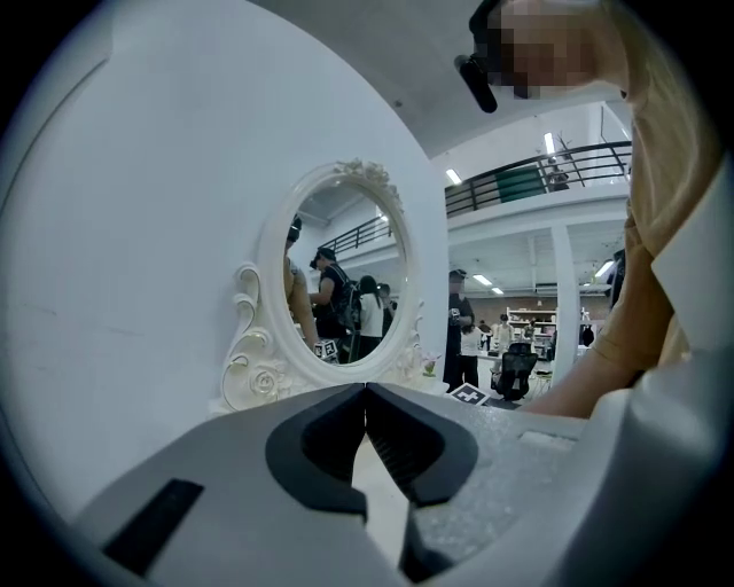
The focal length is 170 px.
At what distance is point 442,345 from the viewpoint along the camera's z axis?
0.856 m

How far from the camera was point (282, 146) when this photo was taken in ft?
1.124

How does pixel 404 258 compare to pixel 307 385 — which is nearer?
pixel 307 385

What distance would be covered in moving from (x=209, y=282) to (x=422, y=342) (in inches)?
28.64

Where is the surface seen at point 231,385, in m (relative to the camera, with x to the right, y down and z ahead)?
(-0.262, 0.178, 0.263)

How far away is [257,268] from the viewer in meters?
0.308

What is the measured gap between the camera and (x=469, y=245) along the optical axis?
104.54 inches

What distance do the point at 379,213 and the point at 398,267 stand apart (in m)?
0.216

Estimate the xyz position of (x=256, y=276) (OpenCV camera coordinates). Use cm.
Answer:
(-21.3, -3.4, 30.4)

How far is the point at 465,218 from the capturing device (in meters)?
2.479

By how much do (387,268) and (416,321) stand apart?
0.233 meters

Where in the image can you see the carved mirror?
(345,274)

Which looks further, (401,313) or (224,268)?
(401,313)

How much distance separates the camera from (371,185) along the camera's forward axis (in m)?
0.521

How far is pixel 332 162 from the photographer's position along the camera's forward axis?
427 millimetres

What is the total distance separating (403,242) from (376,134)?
486mm

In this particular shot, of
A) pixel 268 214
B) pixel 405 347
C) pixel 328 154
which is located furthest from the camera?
pixel 405 347

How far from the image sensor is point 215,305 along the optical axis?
0.928 ft
